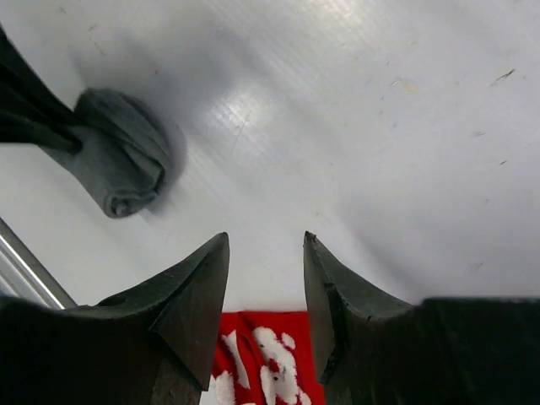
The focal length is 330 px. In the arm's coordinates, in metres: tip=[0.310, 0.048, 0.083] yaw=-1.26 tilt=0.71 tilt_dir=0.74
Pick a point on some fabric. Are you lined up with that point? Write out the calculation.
Fabric: pixel (263, 363)
Where the gripper would land, going straight down: (307, 203)
Gap right in the picture ~ -0.027 m
Gap up in the picture ~ -0.121 m
Picture right, in the arm's axes = (cos(yaw), sin(yaw)) = (cos(-1.26), sin(-1.26)) = (0.306, -0.952)
Picture up, in the arm's axes = (-sin(yaw), cos(yaw)) = (0.952, 0.306)
Move = gap right * picture right + gap up * picture up = -0.027 * (0.306, -0.952) + (-0.121) * (0.952, 0.306) = (-0.123, -0.011) m
Target = tip + move = (0.310, 0.048) + (-0.123, -0.011) = (0.187, 0.037) m
Length of the move = sqrt((-0.123)**2 + (-0.011)**2) = 0.123 m
Lined up (within 0.02 m)? 0.123 >= 0.02, so no
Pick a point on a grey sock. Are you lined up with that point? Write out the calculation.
Grey sock: pixel (121, 164)
Where the gripper would land, going straight down: (307, 203)
Gap right in the picture ~ -0.126 m
Gap up in the picture ~ 0.023 m
Picture right, in the arm's axes = (cos(yaw), sin(yaw)) = (cos(-1.26), sin(-1.26)) = (0.306, -0.952)
Picture up, in the arm's axes = (-sin(yaw), cos(yaw)) = (0.952, 0.306)
Move = gap right * picture right + gap up * picture up = -0.126 * (0.306, -0.952) + 0.023 * (0.952, 0.306) = (-0.017, 0.127) m
Target = tip + move = (0.310, 0.048) + (-0.017, 0.127) = (0.293, 0.175) m
Length of the move = sqrt((-0.017)**2 + 0.127**2) = 0.128 m
Lined up (within 0.02 m)? 0.128 >= 0.02, so no
